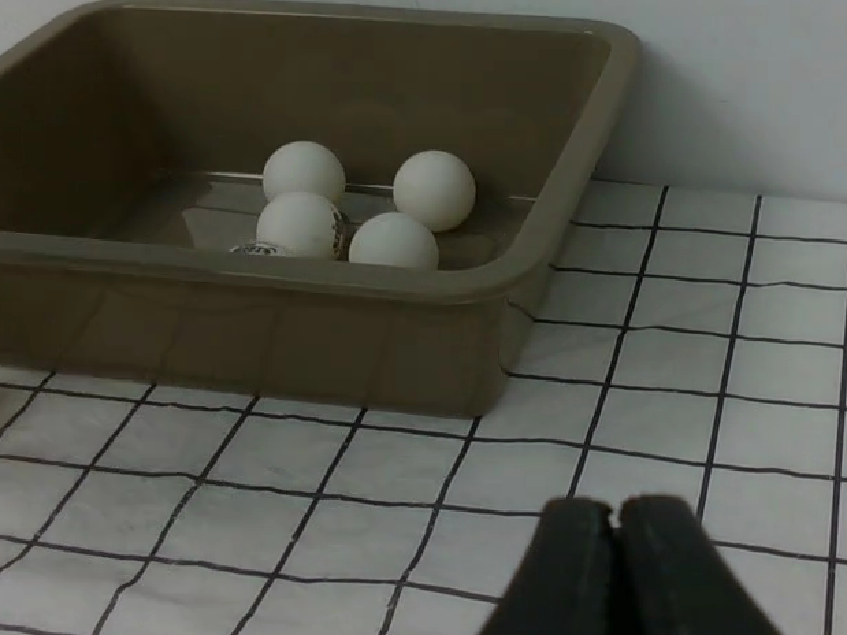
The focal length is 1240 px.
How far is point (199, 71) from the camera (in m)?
0.641
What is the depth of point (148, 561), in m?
0.449
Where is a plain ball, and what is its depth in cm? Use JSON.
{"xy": [435, 182], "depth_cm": 59.7}
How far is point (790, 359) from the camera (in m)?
0.526
